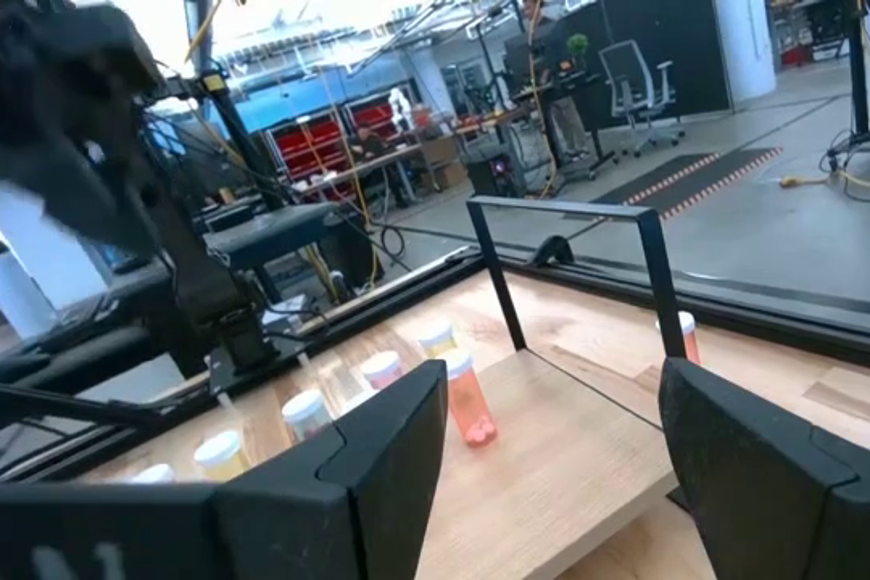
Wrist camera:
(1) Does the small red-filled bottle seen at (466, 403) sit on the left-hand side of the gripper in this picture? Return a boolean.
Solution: True
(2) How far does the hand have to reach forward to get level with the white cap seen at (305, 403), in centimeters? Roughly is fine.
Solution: 22
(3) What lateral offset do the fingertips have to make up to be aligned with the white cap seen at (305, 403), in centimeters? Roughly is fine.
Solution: left 15
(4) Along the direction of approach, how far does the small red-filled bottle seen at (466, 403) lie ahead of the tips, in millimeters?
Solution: 203
